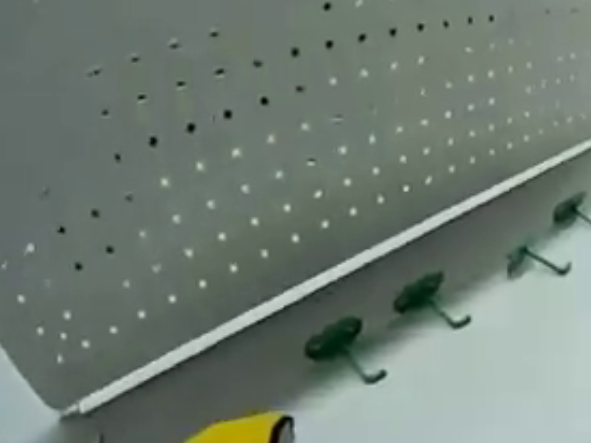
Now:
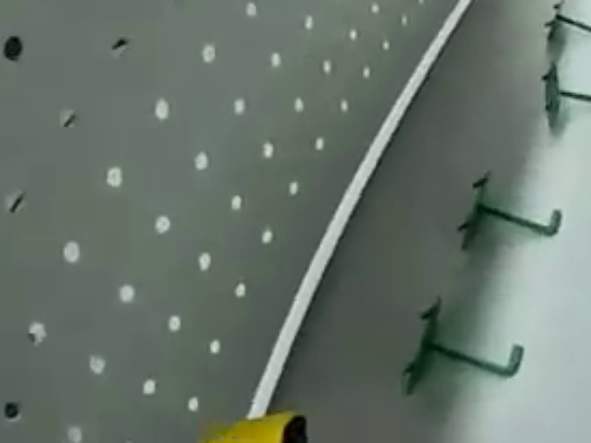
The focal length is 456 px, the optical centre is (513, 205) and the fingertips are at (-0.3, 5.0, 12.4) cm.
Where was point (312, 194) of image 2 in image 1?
[308, 251]
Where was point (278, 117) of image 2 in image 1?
[300, 193]
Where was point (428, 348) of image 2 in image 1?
[338, 346]
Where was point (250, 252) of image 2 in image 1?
[248, 254]
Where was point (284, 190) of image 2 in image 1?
[288, 236]
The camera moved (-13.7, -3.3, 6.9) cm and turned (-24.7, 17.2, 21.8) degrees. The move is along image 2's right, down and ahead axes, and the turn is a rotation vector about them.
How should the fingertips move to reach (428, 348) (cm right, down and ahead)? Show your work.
Same point in image 1: (338, 346)
Lens distortion: large, but it mostly cancels out here
Without the rotation = (338, 346) rotated by (24.7, -17.2, -21.8) degrees = (215, 241)
Parallax in x = 215 - 428 = -213 px
Pixels from centre = 215 - 513 = -298 px
Depth = (focal length * move right - pixels from centre * move ahead) / parallax = (456 * (-13.7) - (-298) * 6.9) / (-213) = (-6247.2 - (-2056.2)) / (-213) = -4191 / (-213) = 19.7 cm
Right of the camera ≈ -3.8 cm
Down from the camera ≈ 6.5 cm
Offset = (right, down, depth) - fingertips = (-3.8, 6.5, 19.7) - (-0.3, 5.0, 12.4) = (-3.5, 1.5, 7.3) cm
Between the fingers? no
